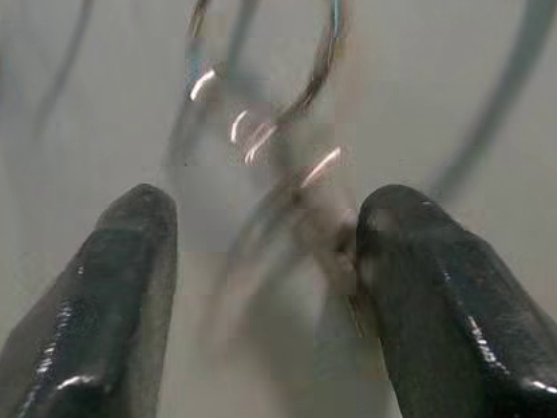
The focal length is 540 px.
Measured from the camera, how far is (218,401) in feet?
0.447

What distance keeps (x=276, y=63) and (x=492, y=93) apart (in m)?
0.046

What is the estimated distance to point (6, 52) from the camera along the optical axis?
18.4 cm

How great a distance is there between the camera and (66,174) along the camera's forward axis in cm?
16.6

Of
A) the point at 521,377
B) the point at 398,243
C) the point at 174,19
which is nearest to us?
the point at 521,377

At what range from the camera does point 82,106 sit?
0.525ft

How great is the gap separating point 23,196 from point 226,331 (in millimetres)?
96

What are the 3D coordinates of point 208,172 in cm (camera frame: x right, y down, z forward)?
(-1.8, -0.9, 13.4)

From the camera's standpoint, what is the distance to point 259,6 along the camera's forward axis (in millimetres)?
122

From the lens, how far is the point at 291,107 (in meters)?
0.119

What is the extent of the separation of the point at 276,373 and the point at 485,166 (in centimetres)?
6.4

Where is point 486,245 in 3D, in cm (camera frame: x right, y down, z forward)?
(2.9, 0.5, 8.0)

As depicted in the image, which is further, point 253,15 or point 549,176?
point 253,15

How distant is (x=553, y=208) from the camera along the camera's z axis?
0.309 ft

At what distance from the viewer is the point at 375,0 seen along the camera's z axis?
0.107 metres

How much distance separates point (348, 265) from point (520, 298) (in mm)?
46

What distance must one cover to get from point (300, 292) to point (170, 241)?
42 mm

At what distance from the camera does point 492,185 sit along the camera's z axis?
0.325 ft

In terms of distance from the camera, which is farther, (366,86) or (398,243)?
(366,86)

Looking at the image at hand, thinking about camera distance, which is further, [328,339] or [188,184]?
[188,184]

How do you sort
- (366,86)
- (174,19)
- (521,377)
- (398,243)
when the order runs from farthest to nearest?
(174,19) > (366,86) > (398,243) > (521,377)

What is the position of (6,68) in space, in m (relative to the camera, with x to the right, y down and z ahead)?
(-0.098, -0.050, 0.185)

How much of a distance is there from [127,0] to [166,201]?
0.081 m
